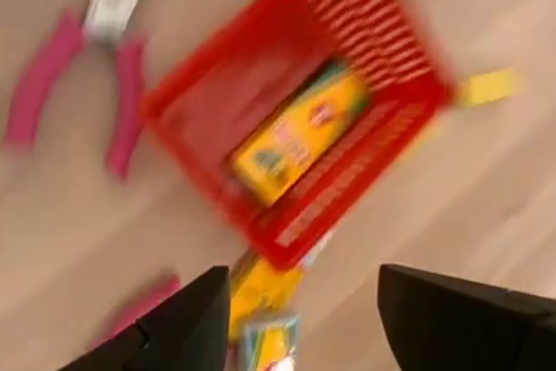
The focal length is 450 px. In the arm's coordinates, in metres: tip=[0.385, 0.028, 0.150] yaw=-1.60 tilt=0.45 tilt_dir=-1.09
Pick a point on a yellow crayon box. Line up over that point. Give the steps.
Yellow crayon box: pixel (280, 151)
Going straight down, the gripper lands at: (173, 202)
Offset right in the picture: about 0.060 m
Offset up in the picture: about 0.029 m
Picture right, in the arm's axes = (cos(yaw), sin(yaw)) = (cos(-1.60), sin(-1.60)) = (-0.029, -1.000)
Picture up, in the arm's axes = (-sin(yaw), cos(yaw)) = (1.000, -0.029)
Move = offset right * picture right + offset up * picture up = 0.060 * (-0.029, -1.000) + 0.029 * (1.000, -0.029) = (0.027, -0.061) m
Target = tip + move = (0.385, 0.028) + (0.027, -0.061) = (0.412, -0.033) m
Distance to move = sqrt(0.027^2 + (-0.061)^2) = 0.067 m
Lined up before moving (within 0.02 m)? 0.067 >= 0.02, so no
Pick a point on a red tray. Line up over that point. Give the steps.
Red tray: pixel (329, 15)
Going straight down, the gripper lands at: (173, 202)
Offset right in the picture: about 0.091 m
Offset up in the picture: about 0.109 m
Picture right, in the arm's axes = (cos(yaw), sin(yaw)) = (cos(-1.60), sin(-1.60)) = (-0.029, -1.000)
Picture up, in the arm's axes = (-sin(yaw), cos(yaw)) = (1.000, -0.029)
Move = offset right * picture right + offset up * picture up = 0.091 * (-0.029, -1.000) + 0.109 * (1.000, -0.029) = (0.106, -0.094) m
Target = tip + move = (0.385, 0.028) + (0.106, -0.094) = (0.491, -0.066) m
Distance to move = sqrt(0.106^2 + (-0.094)^2) = 0.142 m
Lined up before moving (within 0.02 m)? 0.142 >= 0.02, so no
